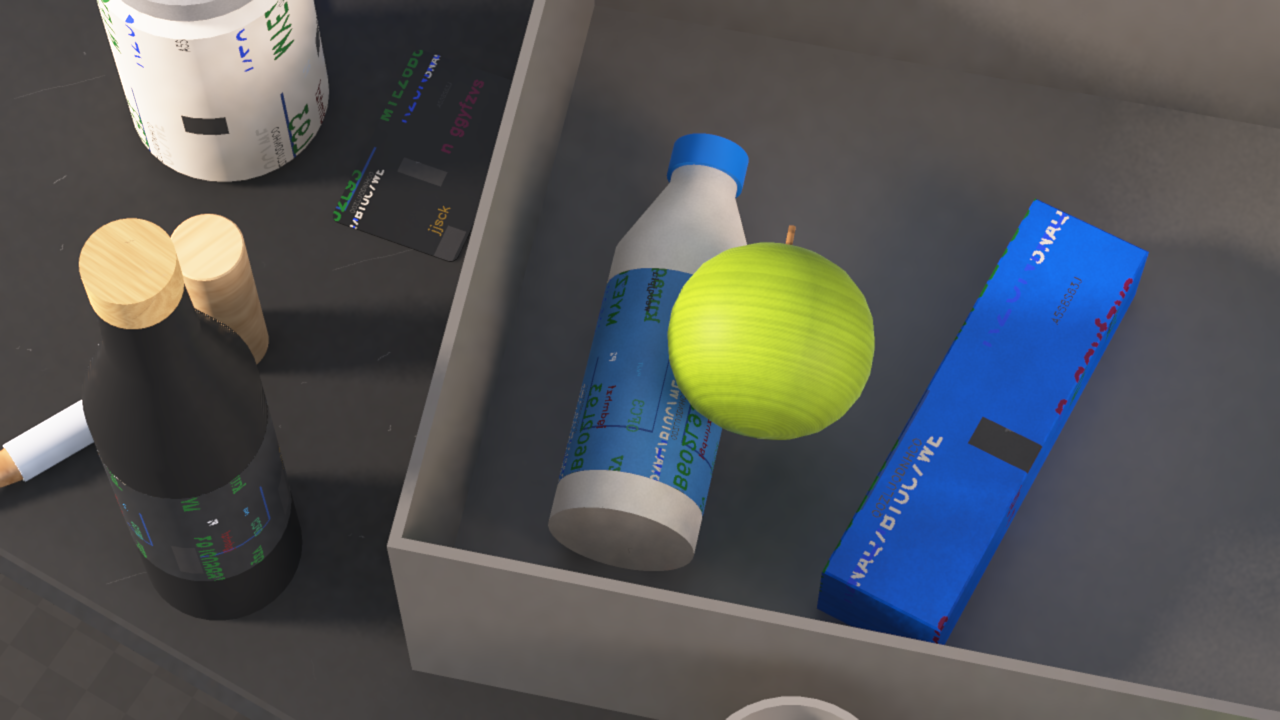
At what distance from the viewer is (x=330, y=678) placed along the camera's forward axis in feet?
3.639

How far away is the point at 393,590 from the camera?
1124mm

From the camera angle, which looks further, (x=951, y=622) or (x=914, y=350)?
(x=914, y=350)

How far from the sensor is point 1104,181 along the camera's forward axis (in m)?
1.197

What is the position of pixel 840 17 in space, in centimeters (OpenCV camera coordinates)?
(8.1, -13.8, 120.3)

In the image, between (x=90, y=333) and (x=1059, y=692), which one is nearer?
(x=1059, y=692)

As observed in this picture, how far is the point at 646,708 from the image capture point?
3.588ft

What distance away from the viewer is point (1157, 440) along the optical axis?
114.7 centimetres

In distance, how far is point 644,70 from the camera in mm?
1220

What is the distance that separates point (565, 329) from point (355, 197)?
0.104m

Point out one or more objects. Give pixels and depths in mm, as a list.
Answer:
- card (428, 157): 1205 mm

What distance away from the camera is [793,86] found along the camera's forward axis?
1217 millimetres

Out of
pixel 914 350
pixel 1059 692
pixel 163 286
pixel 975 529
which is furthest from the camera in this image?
pixel 914 350

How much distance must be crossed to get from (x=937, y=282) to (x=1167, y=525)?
0.434 ft

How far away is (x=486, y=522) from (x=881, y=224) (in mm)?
200

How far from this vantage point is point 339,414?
1156mm

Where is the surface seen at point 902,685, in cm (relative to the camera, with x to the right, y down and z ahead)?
(8.9, 11.0, 101.7)

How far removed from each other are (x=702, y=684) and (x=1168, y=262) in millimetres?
271
